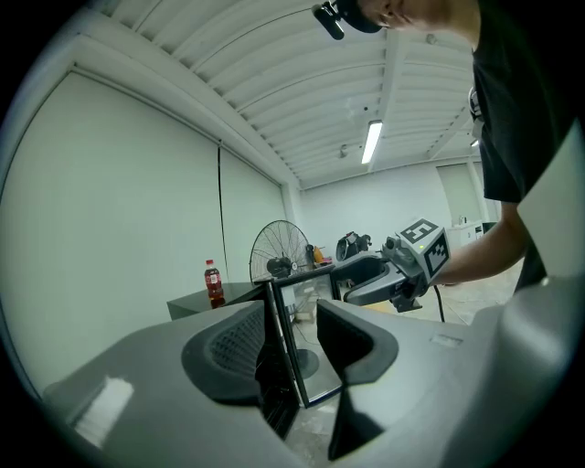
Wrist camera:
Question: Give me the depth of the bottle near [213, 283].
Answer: From the look of it, the bottle near [213, 283] is 465 millimeters from the camera.

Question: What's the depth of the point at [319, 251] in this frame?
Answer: In this image, the depth of the point at [319, 251] is roughly 2961 millimeters.

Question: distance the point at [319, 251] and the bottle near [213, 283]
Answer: The distance separating the point at [319, 251] and the bottle near [213, 283] is roughly 2658 millimeters.

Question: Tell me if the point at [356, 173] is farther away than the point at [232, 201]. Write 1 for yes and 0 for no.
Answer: 1

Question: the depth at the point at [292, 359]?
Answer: The distance between the lens and the point at [292, 359] is 625 millimeters.

